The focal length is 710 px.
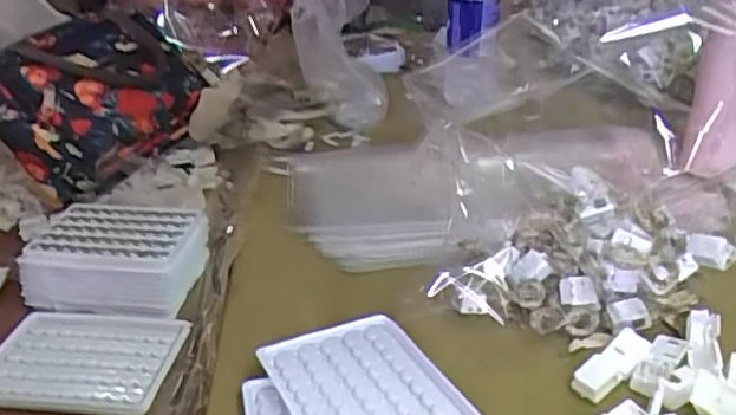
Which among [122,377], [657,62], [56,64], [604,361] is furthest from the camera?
[657,62]

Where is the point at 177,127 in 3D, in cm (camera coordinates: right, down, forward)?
(-21.4, -9.0, 79.5)

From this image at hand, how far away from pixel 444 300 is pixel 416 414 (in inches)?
3.99

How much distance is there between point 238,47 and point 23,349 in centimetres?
68.4

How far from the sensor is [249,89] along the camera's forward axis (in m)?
0.798

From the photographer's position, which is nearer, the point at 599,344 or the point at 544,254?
the point at 599,344

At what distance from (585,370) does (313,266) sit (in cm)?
23.3

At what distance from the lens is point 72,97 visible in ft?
2.310

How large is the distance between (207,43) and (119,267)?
0.635 metres

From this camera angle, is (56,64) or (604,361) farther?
(56,64)

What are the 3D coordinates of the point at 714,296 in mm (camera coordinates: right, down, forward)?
(271, 69, 563)

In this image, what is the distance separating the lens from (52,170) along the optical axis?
2.252ft

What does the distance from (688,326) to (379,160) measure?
1.021 ft

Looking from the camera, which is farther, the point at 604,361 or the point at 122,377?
the point at 122,377

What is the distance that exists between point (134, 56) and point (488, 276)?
534 mm

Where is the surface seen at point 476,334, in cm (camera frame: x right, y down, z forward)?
(7.2, 8.4, 47.6)

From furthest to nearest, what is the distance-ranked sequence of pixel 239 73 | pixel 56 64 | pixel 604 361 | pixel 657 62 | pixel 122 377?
1. pixel 239 73
2. pixel 657 62
3. pixel 56 64
4. pixel 122 377
5. pixel 604 361

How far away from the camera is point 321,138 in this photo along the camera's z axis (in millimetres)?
786

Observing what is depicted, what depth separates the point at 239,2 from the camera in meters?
1.164

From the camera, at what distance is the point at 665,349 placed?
45.9 cm

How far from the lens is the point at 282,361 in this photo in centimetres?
44.1

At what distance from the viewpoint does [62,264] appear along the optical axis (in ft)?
1.834

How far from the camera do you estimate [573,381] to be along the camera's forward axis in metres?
0.435
